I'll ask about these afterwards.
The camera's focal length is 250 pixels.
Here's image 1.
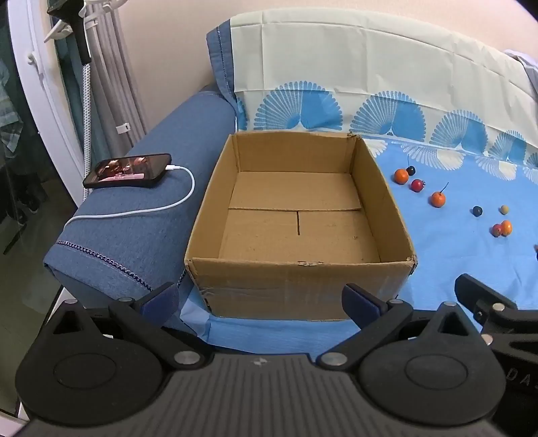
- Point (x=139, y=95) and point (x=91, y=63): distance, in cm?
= 39.6
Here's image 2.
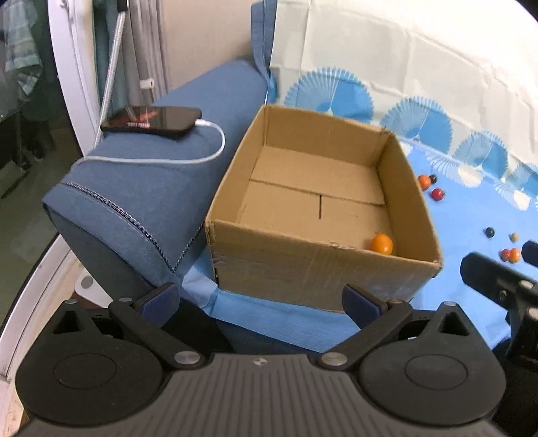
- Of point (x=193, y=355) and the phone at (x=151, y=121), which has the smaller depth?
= point (x=193, y=355)
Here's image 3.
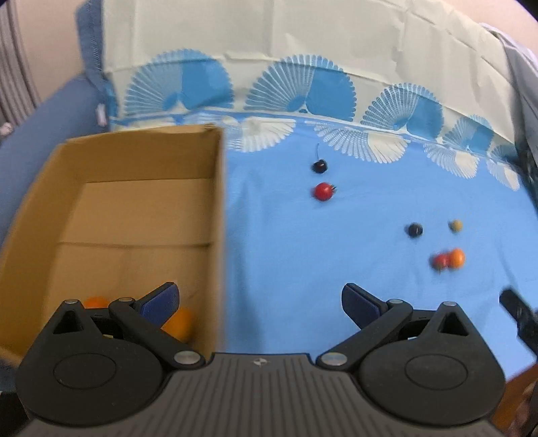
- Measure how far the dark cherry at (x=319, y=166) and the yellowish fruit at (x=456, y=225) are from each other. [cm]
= 31.2
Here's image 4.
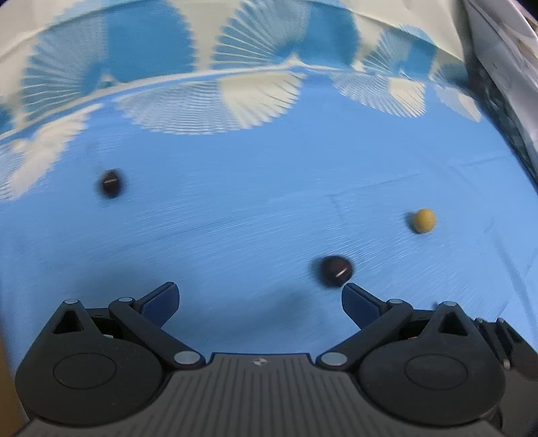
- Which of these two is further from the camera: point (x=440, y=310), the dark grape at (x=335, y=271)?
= dark grape at (x=335, y=271)
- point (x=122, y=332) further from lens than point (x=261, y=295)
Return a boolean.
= False
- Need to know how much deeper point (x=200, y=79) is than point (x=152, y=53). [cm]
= 5.8
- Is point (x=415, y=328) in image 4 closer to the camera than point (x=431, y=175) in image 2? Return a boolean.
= True
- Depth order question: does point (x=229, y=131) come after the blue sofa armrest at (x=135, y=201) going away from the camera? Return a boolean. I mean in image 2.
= True
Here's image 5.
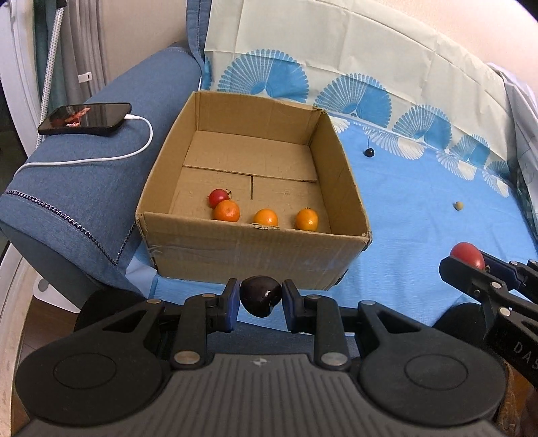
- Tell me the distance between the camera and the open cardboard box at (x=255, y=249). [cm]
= 29.0
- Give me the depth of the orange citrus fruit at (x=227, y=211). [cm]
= 36.1
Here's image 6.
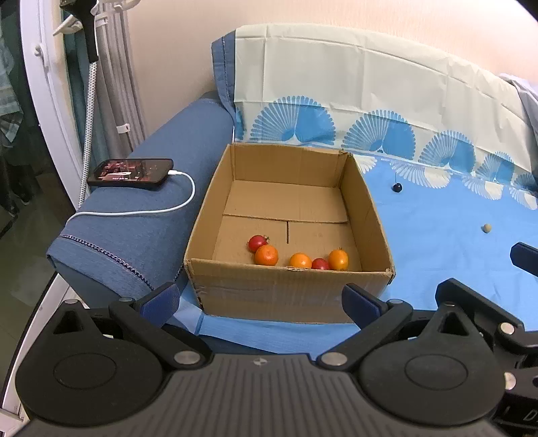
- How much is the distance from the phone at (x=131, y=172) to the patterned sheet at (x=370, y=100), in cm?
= 69.6
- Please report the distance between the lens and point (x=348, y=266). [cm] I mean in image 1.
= 26.0
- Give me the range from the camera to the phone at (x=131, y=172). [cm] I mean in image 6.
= 38.3
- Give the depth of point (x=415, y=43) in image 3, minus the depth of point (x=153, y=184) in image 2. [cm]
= 13.5
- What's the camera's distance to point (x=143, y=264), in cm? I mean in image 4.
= 18.7
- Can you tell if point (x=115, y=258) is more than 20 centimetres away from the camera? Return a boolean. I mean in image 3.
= True
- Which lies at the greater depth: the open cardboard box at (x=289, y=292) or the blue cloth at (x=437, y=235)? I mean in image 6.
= blue cloth
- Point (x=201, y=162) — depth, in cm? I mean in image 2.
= 30.2
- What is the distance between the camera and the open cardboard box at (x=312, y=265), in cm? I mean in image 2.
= 26.7
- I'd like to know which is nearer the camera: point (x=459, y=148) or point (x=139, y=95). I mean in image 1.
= point (x=459, y=148)
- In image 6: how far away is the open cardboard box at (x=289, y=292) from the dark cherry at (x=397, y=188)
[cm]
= 49.4
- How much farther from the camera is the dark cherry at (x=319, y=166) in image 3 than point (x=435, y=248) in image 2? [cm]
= 20.2
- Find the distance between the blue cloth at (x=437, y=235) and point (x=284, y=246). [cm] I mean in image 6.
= 39.3
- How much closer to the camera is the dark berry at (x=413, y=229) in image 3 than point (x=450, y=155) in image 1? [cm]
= 24.0
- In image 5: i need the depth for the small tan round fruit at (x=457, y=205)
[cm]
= 55.4
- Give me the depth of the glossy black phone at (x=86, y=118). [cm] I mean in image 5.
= 28.1
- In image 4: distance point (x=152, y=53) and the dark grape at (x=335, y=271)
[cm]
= 34.6
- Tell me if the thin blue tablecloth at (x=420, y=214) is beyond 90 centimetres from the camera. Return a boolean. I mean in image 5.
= False
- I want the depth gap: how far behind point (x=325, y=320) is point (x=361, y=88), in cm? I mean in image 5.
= 57.0
